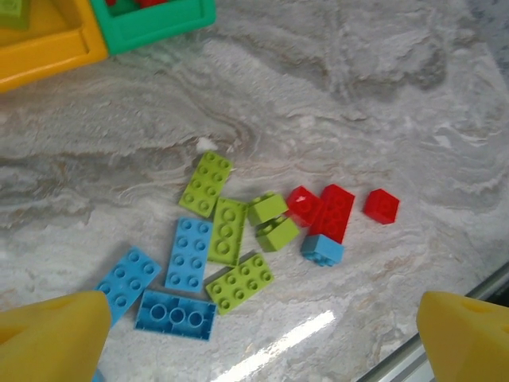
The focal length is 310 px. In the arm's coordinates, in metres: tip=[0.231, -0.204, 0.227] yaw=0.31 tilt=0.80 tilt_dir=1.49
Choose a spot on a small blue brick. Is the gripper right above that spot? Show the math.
Small blue brick: pixel (186, 268)
Going straight down, the gripper lands at: (181, 290)
Offset right in the image ≈ 0.004 m
Offset up in the image ≈ 0.019 m
Image right, in the arm's axes = (cos(yaw), sin(yaw)) = (cos(0.31), sin(0.31)) = (0.952, 0.305)
Image up, in the arm's axes = (-sin(yaw), cos(yaw)) = (-0.305, 0.952)
Move = offset right × image right + offset up × image up = 0.004 × (0.952, 0.305) + 0.019 × (-0.305, 0.952) = (-0.002, 0.019) m
Target = tip + move = (0.231, -0.204) + (-0.002, 0.019) = (0.229, -0.185) m
Length of the move = √((-0.002)² + 0.019²) = 0.019 m
Lined up (within 0.02 m)? 0.019 < 0.02, so yes
